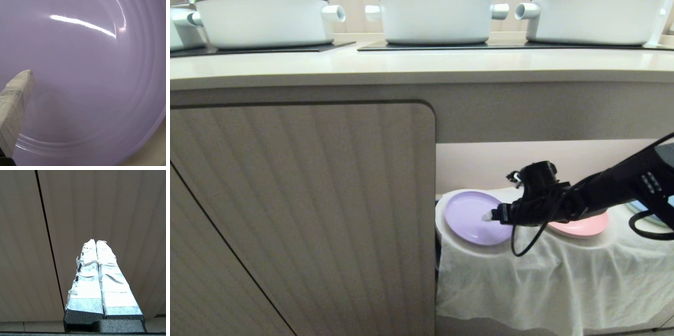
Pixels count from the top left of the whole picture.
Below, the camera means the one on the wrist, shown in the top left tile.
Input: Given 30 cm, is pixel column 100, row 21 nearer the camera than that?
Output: Yes
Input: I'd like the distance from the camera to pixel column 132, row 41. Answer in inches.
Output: 4.6 in
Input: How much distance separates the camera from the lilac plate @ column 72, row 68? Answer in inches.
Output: 5.1 in
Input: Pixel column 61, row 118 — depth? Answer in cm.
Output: 13.3 cm
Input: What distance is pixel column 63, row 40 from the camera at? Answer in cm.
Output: 13.1 cm
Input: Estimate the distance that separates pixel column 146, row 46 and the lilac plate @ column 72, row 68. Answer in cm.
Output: 5.3 cm
